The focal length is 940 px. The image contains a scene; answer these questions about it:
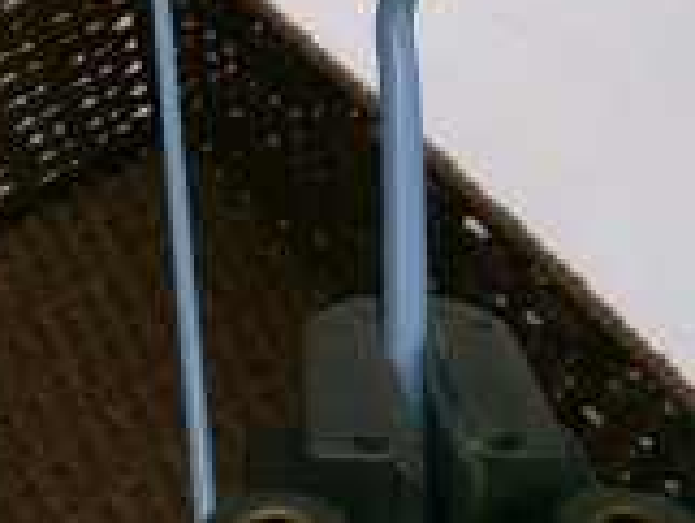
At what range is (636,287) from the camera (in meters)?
0.382

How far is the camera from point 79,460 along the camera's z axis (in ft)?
1.050

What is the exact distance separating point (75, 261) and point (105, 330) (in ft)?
0.118

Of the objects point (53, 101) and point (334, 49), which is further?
point (334, 49)

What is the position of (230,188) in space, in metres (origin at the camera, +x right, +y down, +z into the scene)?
(-0.049, -0.030, 0.387)

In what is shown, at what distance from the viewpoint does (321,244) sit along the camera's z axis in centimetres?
35.2

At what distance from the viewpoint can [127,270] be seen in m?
0.367

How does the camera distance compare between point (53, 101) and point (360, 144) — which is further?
point (53, 101)

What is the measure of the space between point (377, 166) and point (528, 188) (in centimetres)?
13.8

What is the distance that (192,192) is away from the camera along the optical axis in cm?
38.9

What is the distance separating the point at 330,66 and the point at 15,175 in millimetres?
160

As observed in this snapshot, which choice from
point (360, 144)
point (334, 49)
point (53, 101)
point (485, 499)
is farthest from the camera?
point (334, 49)

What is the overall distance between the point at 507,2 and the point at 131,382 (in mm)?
272

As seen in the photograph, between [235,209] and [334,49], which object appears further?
[334,49]

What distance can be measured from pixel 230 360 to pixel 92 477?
0.215 ft

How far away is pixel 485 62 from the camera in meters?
0.453

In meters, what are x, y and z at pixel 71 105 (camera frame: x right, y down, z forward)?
(-0.110, -0.061, 0.371)

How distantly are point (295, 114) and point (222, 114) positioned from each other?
5.3cm

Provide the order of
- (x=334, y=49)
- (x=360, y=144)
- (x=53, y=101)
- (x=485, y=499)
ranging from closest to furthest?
(x=485, y=499), (x=360, y=144), (x=53, y=101), (x=334, y=49)

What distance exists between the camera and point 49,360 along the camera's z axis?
0.343 meters

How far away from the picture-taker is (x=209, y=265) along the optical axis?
371 mm

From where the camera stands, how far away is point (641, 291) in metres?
0.381

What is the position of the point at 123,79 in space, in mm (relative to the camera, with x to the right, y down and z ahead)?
(-91, -73, 380)
